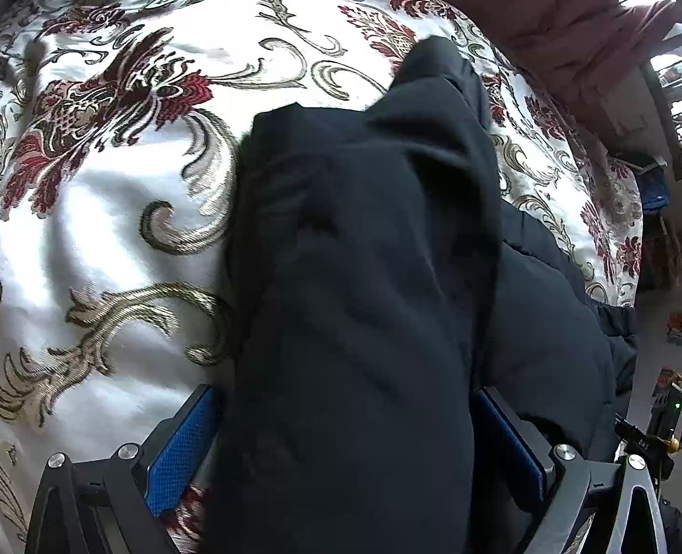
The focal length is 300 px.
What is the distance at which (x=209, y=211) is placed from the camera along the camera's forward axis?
100mm

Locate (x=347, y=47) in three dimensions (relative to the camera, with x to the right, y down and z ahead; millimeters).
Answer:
(4, -163, 166)

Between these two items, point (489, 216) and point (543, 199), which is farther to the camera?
point (543, 199)

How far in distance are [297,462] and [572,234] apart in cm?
42.2

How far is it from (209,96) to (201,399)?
0.129m

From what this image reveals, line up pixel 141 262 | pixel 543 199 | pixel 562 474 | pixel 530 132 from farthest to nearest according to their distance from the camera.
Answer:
1. pixel 530 132
2. pixel 543 199
3. pixel 141 262
4. pixel 562 474

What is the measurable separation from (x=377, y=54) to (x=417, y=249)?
0.606 feet

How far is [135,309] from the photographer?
3.20 inches

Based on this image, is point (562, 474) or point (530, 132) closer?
point (562, 474)

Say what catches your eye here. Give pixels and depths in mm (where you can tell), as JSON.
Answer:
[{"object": "black garment", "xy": [366, 305], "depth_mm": 78}, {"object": "bed", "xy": [89, 208]}]

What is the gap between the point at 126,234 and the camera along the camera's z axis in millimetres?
84

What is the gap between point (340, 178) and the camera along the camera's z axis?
0.092 meters

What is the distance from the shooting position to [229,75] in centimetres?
12.0

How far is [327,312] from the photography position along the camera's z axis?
7.8 cm

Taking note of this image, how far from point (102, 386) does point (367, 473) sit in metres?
0.084

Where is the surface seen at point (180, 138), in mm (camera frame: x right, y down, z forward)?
(-66, -58, 101)

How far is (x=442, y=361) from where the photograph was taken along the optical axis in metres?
0.080

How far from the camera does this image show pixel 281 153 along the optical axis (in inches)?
3.90
